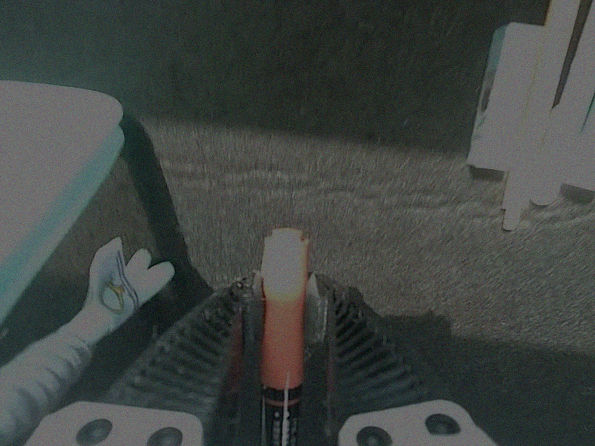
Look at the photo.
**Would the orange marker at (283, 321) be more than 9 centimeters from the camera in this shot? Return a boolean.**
true

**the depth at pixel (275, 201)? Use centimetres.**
22.4

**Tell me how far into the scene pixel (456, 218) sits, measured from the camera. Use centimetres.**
22.4

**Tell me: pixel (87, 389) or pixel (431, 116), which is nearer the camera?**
pixel (431, 116)

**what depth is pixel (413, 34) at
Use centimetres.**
20.5

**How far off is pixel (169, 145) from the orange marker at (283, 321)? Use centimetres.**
13.0

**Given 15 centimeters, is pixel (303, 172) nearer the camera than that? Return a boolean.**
false

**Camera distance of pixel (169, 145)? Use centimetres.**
22.0

